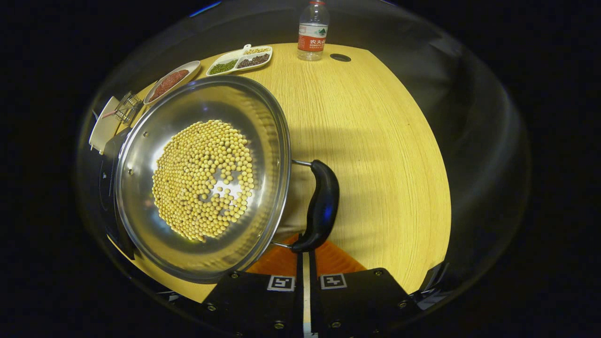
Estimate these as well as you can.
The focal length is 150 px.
Question: Could you tell me how far apart the wooden table near column 375, row 140 and the steel pot near column 202, row 178 really are?
Answer: The distance is about 249 mm.

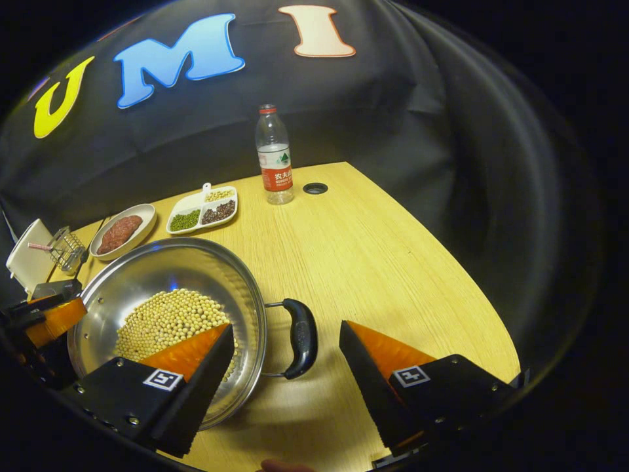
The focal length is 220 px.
Question: Could you tell me how far apart the surface at column 392, row 132 and the pot near column 171, row 265 really are?
Answer: The distance is about 644 mm.

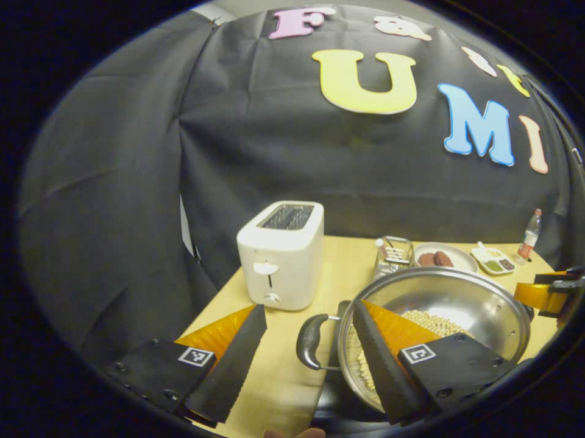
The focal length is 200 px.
Question: Could you tell me how far apart the white toaster near column 281, row 255 and the surface at column 356, row 90 really are?
Answer: The distance is about 461 mm.

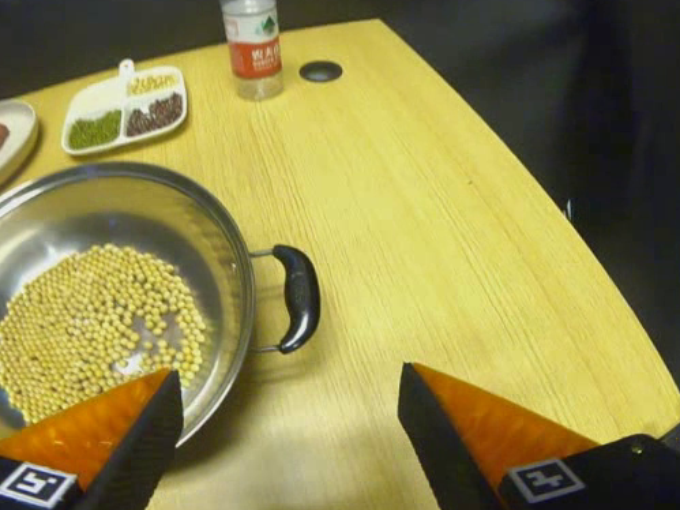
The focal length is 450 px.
Question: Could you tell me how far apart the pot near column 52, row 221 and the surface at column 296, row 74 really are?
Answer: The distance is about 366 mm.

